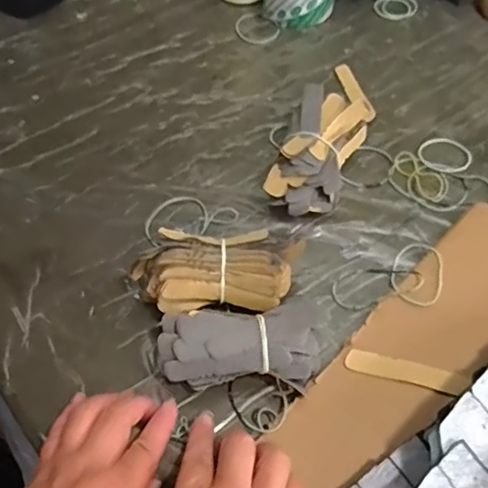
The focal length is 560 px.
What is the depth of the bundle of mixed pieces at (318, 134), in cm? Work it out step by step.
Edge pixels: (351, 70), (289, 214)
True size ≈ 14.2 cm
Size in the image = √((351 − 289)² + (214 − 70)²) = 157 px
Distance = focal length × true size / size in the image = 560 × 14.2 / 157 = 50.6 cm
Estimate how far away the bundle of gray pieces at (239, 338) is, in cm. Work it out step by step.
Edge pixels: (155, 348), (319, 339)
True size ≈ 12.0 cm
Size in the image = √((319 − 155)² + (348 − 339)²) = 164 px
Distance = focal length × true size / size in the image = 560 × 12.0 / 164 = 41.0 cm
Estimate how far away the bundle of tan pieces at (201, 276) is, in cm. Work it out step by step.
Edge pixels: (129, 273), (291, 272)
True size ≈ 12.7 cm
Size in the image = √((291 − 129)² + (273 − 272)²) = 162 px
Distance = focal length × true size / size in the image = 560 × 12.7 / 162 = 43.9 cm
